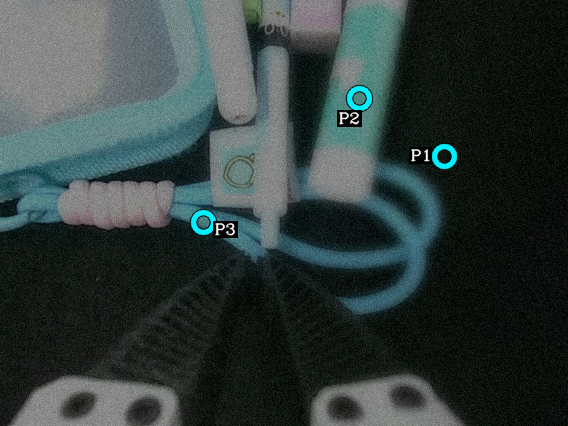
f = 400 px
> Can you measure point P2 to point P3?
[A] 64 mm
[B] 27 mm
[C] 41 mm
A
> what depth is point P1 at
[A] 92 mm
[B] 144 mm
B
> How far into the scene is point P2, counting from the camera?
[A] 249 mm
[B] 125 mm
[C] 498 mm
B
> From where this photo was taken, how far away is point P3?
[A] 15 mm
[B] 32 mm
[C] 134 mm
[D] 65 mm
C
